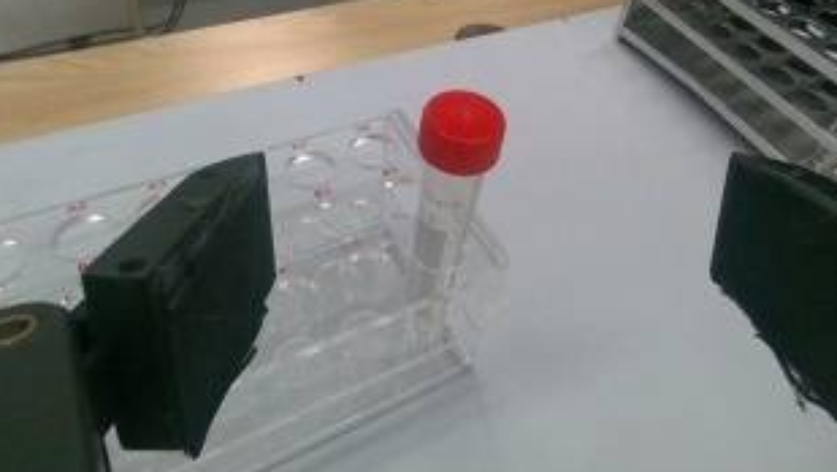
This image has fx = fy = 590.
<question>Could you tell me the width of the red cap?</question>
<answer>Around 2.0 cm.</answer>
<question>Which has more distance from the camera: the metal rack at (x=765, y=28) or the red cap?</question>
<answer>The metal rack.</answer>
